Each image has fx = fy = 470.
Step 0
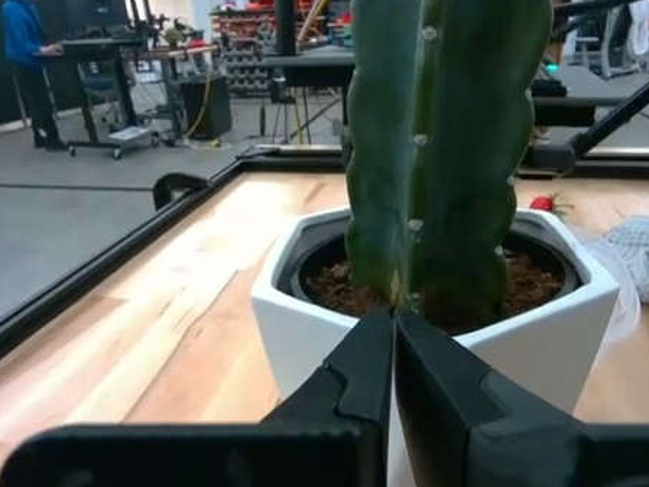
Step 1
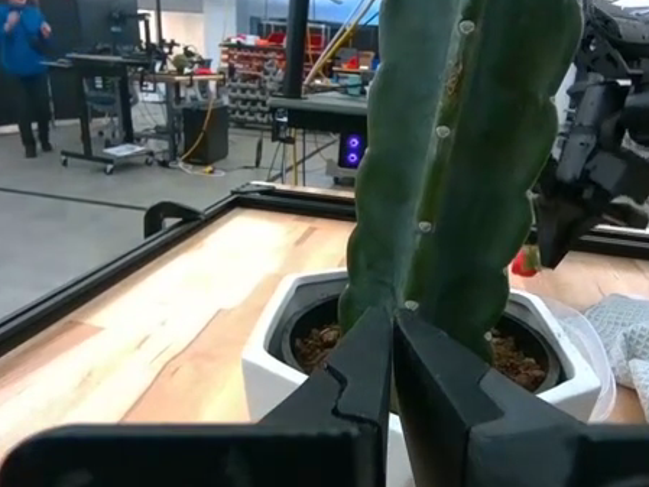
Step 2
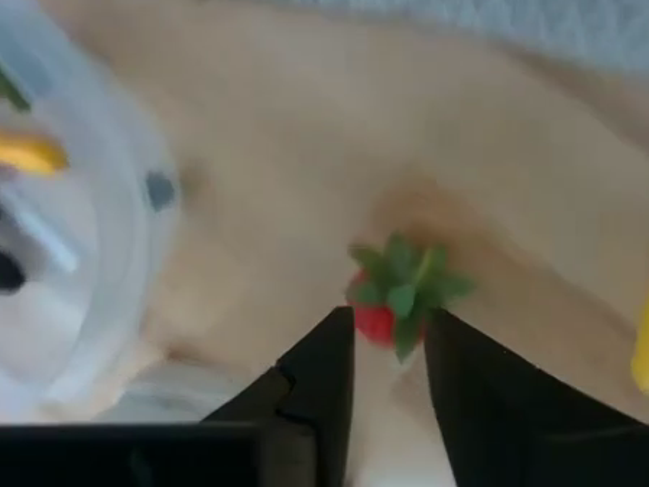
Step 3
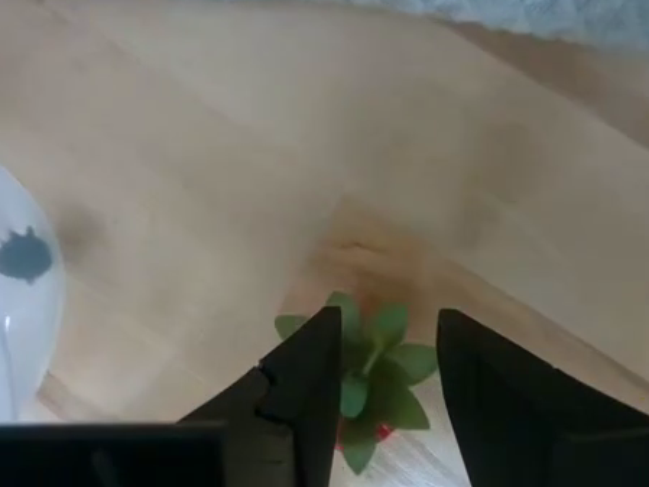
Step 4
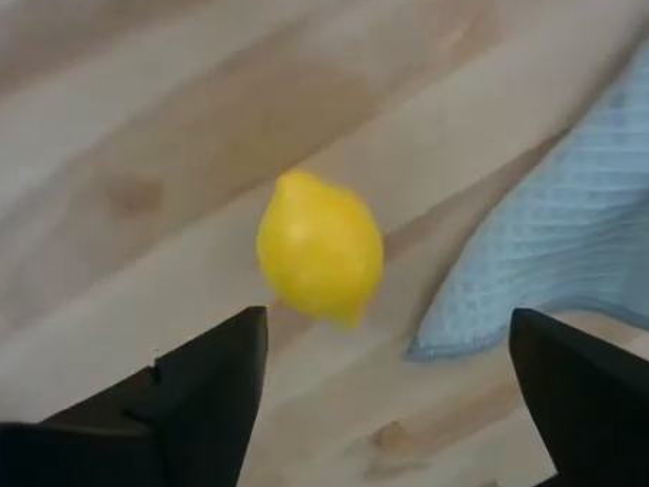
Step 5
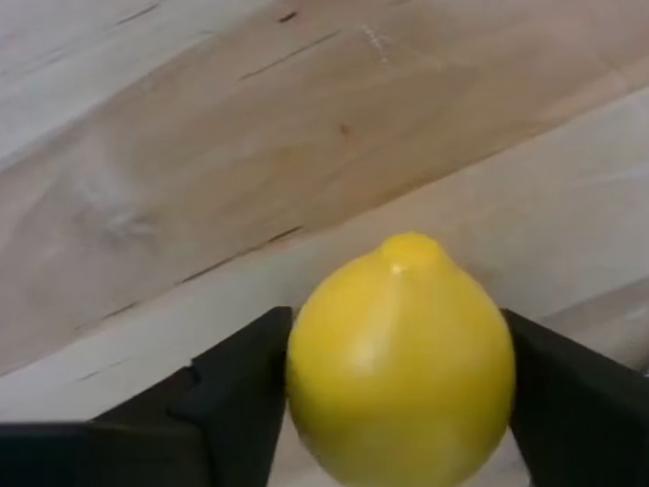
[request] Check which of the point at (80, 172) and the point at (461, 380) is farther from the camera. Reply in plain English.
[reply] Depth comparison of the point at (80, 172) and the point at (461, 380): the farther is the point at (80, 172).
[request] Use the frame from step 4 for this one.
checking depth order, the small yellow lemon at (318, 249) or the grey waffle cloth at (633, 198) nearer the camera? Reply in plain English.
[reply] Between the small yellow lemon at (318, 249) and the grey waffle cloth at (633, 198), the lens is nearest to the small yellow lemon.
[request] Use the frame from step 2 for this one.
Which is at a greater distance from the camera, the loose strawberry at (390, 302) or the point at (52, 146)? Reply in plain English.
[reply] Of the loose strawberry at (390, 302) and the point at (52, 146), the one with the larger depth is the point at (52, 146).
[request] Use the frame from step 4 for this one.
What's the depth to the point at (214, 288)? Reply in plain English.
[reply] Measured from the camera, the point at (214, 288) is 0.192 m away.
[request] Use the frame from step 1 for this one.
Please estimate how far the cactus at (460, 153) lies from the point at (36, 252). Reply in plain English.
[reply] From the cactus at (460, 153) to the point at (36, 252) it is 2.849 m.
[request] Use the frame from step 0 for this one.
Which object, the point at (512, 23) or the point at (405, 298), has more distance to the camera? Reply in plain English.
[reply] Seen from the camera, of the point at (512, 23) and the point at (405, 298) the further one is the point at (405, 298).
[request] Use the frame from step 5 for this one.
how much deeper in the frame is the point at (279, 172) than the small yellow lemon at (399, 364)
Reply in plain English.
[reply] Along the depth axis, the point at (279, 172) lies beyond the small yellow lemon at (399, 364) by 0.023 m.
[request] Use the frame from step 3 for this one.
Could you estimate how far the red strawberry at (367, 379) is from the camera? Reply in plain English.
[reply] In camera coordinates, the red strawberry at (367, 379) has a depth of 0.113 m.
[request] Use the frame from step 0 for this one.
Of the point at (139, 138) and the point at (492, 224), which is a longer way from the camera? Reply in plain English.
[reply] Between the point at (139, 138) and the point at (492, 224), the more distant from the lens is the point at (139, 138).
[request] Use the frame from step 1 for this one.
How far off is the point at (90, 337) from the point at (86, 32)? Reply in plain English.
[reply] The Euclidean distance from the point at (86, 32) to the point at (90, 337) measures 4.164 m.
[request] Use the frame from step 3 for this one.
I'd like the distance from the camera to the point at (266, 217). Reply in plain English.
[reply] The camera is separated from the point at (266, 217) by 0.129 m.
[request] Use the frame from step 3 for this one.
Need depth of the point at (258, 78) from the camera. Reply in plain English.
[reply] The point at (258, 78) appears at a camera distance of 0.116 m.
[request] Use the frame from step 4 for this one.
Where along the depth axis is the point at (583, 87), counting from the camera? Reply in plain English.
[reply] The point at (583, 87) lies at roughly 0.185 m from the camera.
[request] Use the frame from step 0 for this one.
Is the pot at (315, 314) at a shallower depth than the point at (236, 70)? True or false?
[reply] True.
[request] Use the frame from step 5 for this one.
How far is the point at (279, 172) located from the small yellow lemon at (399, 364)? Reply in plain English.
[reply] The real-world distance between the point at (279, 172) and the small yellow lemon at (399, 364) is approximately 0.046 m.
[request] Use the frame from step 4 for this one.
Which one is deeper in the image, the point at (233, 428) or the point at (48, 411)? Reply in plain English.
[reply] From the camera's viewpoint, the farther of the point at (48, 411) and the point at (233, 428) is the point at (48, 411).
